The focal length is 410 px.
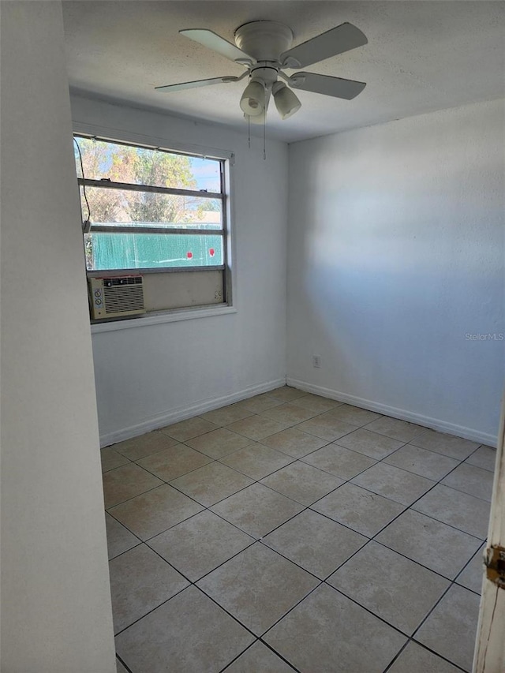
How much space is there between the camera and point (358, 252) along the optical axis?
3.68 meters

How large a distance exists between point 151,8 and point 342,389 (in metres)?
3.24

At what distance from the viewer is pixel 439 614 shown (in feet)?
5.52

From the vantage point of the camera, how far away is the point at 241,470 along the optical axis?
2.79 meters

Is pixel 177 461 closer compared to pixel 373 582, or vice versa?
pixel 373 582

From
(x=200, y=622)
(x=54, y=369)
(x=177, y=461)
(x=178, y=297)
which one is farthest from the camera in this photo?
(x=178, y=297)

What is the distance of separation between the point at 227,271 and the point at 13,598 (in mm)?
3103

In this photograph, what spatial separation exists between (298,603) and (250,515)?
2.05ft

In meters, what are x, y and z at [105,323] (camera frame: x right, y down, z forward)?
(-1.08, -0.10, 3.03)

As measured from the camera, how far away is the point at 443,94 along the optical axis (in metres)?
2.66

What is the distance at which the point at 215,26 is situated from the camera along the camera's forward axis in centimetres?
184

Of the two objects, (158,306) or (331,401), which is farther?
(331,401)

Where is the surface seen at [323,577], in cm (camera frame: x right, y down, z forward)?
(32, 109, 188)

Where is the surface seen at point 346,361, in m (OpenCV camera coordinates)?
(0.89, 0.24, 3.93)

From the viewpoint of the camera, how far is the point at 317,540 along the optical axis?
2.11 meters

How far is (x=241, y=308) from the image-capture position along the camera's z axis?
3947mm

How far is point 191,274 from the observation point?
11.7ft

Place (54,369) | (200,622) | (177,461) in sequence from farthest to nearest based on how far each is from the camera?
(177,461) → (200,622) → (54,369)

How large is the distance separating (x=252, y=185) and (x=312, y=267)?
37.5 inches

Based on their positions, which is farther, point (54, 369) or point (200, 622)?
point (200, 622)

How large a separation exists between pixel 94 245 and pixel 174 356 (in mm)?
1085

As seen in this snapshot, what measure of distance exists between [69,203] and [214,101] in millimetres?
2212

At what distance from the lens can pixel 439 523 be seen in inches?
88.1
